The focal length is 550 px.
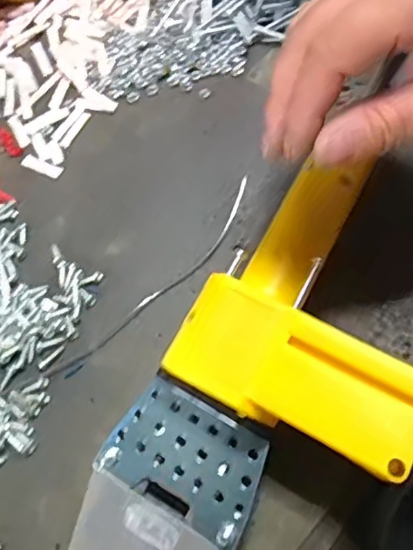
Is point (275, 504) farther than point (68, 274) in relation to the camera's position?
No

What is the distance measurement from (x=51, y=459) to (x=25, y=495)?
18 mm

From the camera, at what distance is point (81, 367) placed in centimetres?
30.7

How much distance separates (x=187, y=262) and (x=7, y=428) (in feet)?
0.389

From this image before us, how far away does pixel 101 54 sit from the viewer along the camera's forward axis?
1.204 ft

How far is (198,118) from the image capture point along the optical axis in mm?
342

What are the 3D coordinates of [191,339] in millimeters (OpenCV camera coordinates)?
(-5, 26, 252)

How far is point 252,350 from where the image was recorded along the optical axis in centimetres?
24.1

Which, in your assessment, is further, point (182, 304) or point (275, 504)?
point (182, 304)

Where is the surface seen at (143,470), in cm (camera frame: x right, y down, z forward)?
(-2.4, 8.1, 26.1)

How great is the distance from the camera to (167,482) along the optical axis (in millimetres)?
258

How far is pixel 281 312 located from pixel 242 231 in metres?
0.084

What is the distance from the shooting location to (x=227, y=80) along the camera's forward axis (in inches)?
13.74

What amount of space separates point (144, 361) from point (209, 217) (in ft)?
0.277

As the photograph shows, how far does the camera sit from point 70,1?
38.1 centimetres

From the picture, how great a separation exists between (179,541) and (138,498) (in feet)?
0.080

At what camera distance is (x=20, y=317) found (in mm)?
316

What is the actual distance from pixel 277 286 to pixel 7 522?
168 millimetres

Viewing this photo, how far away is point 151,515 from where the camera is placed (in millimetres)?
258

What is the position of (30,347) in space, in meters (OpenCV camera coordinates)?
(-0.089, 0.034, 0.313)
